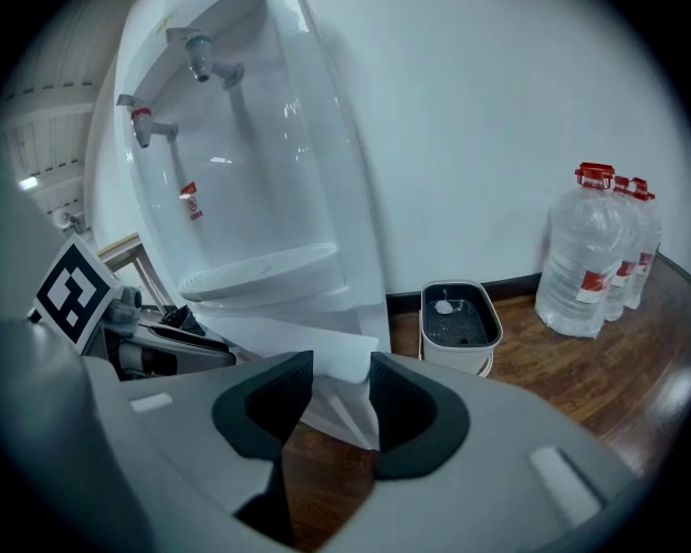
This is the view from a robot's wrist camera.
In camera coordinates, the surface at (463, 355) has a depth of 27 centimetres.
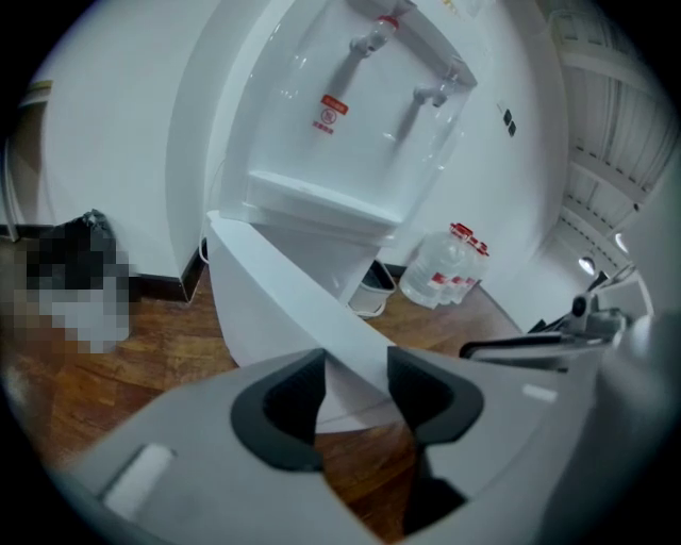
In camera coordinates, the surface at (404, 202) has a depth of 25 centimetres.
